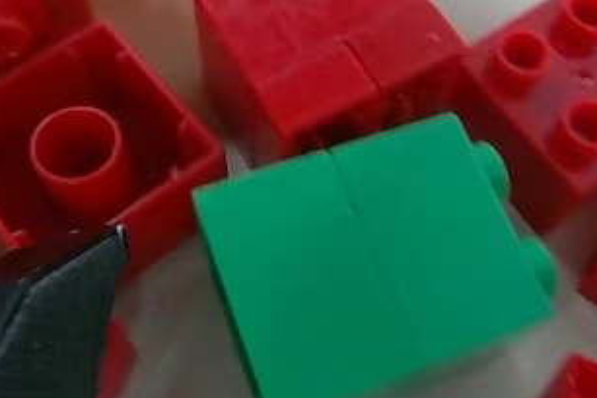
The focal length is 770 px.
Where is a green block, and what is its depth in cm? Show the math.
Location: (374, 265)
Endpoints: (230, 313), (507, 221)
Size in the image = sqrt((507 - 230)**2 + (313 - 221)**2) = 292 px
Actual size ~ 3.8 cm
Depth = focal length * actual size / size in the image = 770 * 3.8 / 292 = 10.0 cm
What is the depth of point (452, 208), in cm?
10.4
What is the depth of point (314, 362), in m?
0.094
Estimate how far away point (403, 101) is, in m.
0.120
